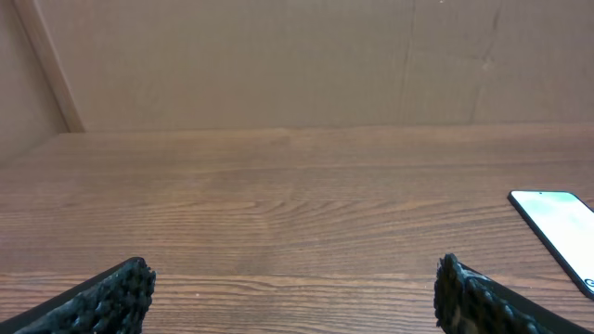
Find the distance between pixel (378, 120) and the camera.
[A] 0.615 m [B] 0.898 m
A
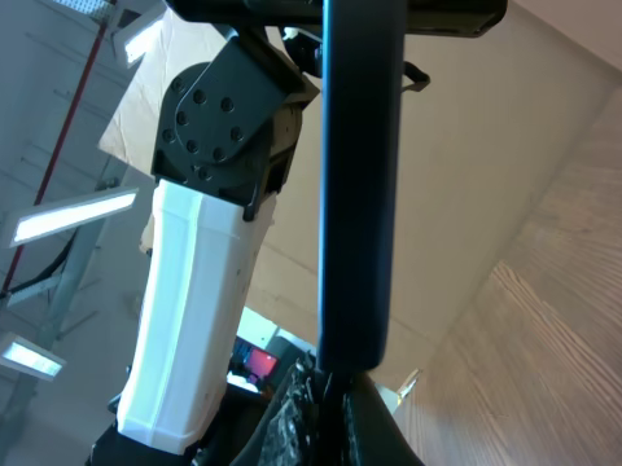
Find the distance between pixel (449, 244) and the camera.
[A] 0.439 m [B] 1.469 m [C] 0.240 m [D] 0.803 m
D
